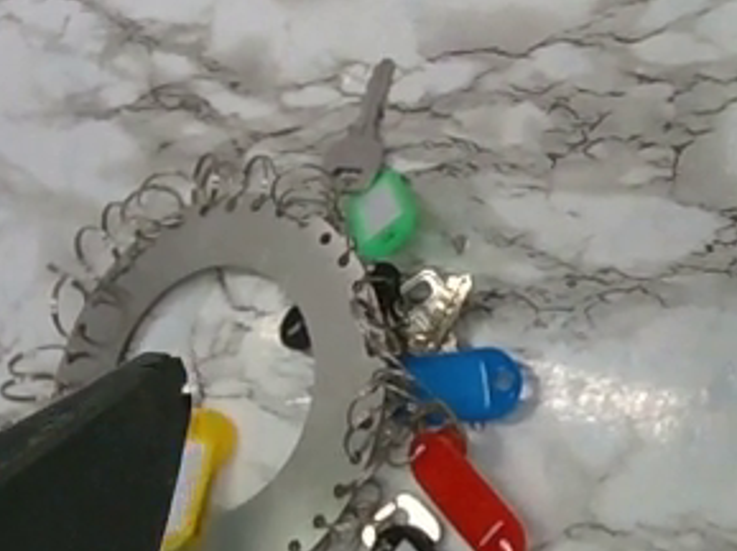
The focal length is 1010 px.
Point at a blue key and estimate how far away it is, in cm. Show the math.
Location: (478, 381)
Edges: (424, 391), (523, 380)
Span in the image = √((523 - 424)² + (391 - 380)²) = 100 px
True span ≈ 3.1 cm
Depth = focal length · true span / span in the image = 1010 · 3.1 / 100 = 31.3 cm
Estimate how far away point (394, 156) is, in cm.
35.6
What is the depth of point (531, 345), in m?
0.321
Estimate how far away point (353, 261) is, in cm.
33.3
